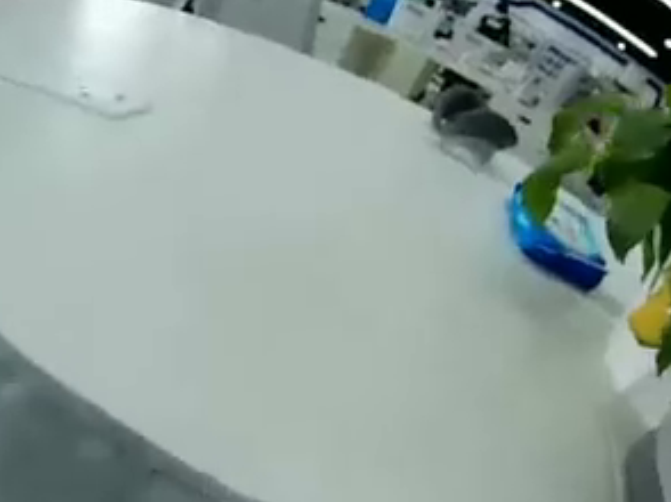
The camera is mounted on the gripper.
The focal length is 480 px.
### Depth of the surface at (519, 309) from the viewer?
13.7 inches

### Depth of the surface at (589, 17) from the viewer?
172.1 inches

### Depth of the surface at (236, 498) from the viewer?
5.9 inches

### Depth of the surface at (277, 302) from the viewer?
9.7 inches

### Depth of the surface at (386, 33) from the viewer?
107.9 inches

